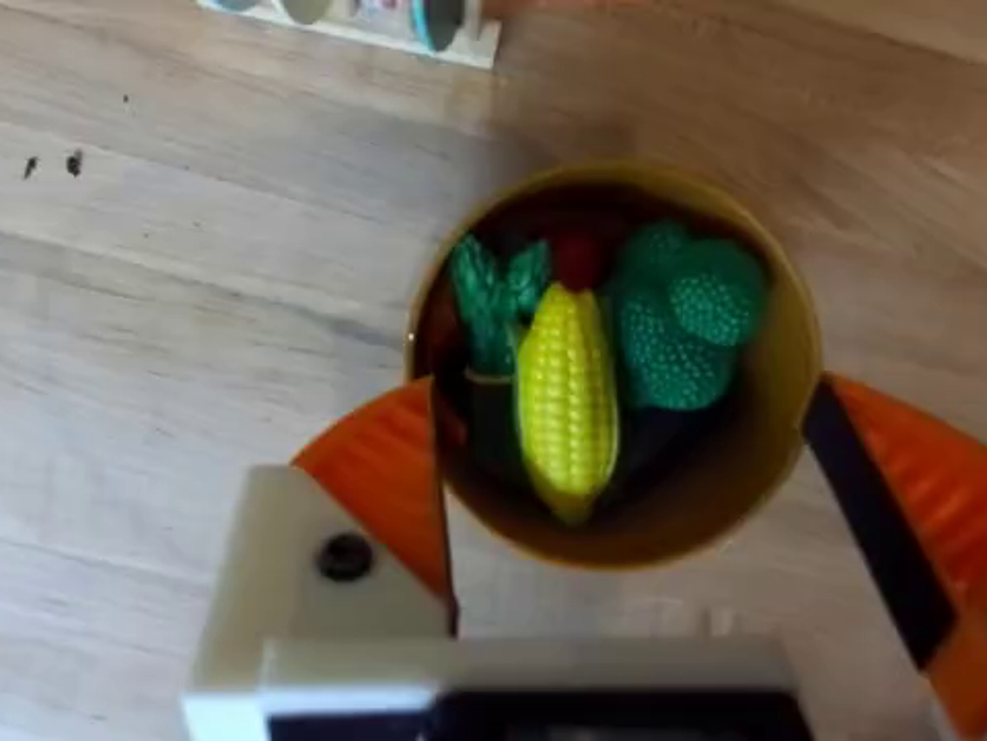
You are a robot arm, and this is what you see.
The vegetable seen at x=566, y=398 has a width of 1.3 inches.
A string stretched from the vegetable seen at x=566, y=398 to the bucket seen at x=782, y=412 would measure 3.3 inches.
